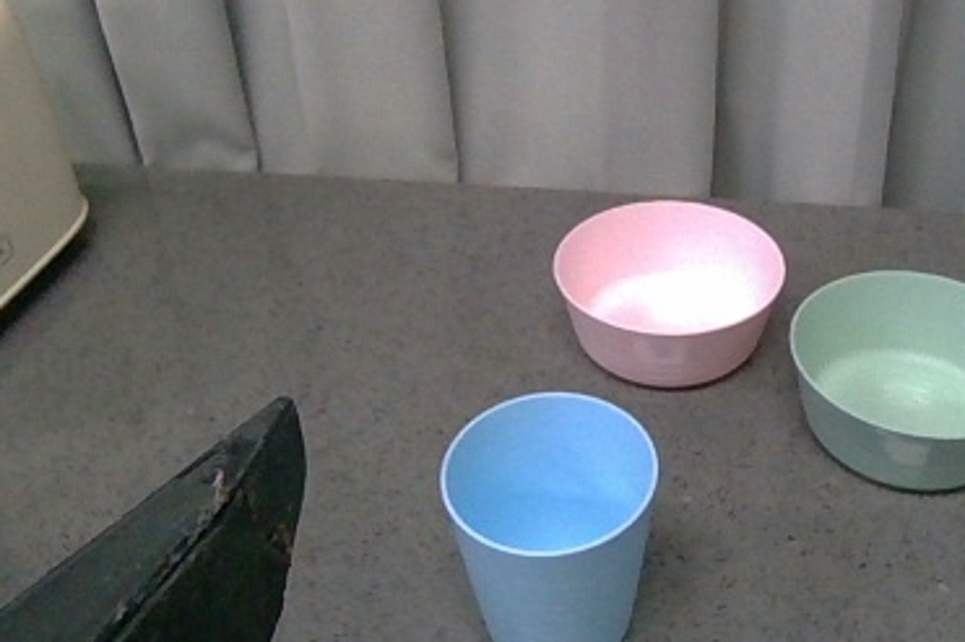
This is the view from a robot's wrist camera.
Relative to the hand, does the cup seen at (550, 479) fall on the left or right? Left.
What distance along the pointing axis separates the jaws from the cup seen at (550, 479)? Roughly 223 mm.
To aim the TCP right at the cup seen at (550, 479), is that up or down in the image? Down.
